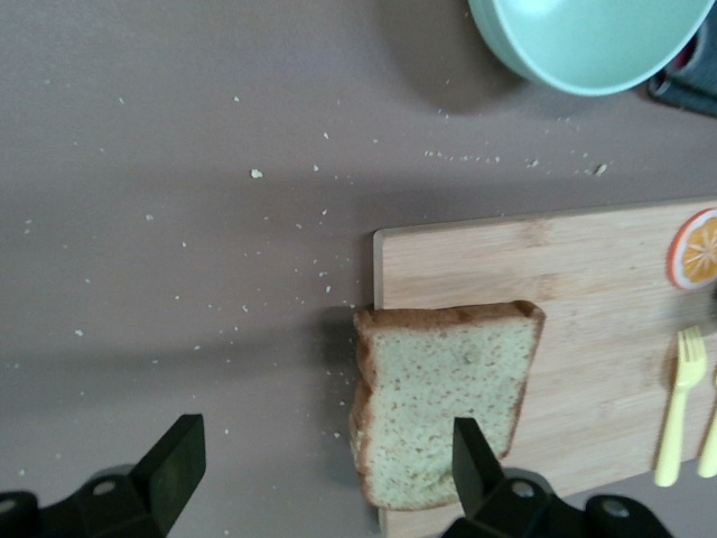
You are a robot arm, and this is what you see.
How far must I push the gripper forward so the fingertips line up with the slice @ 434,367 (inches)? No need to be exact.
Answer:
Still 3 in.
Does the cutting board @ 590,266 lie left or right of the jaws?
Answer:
My answer: right.
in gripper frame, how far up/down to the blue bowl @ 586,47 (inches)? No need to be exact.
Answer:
Move 6 in up.
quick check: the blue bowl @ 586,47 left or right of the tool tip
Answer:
Right, no doubt.
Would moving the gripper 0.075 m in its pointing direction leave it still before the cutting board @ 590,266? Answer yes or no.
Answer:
Yes.
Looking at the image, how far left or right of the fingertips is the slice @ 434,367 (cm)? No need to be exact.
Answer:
5 cm right, more or less.
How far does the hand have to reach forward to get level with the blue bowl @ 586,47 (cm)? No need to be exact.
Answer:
7 cm.
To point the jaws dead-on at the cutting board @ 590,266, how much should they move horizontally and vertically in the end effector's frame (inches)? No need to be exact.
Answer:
Shift 6 in right and 2 in up.
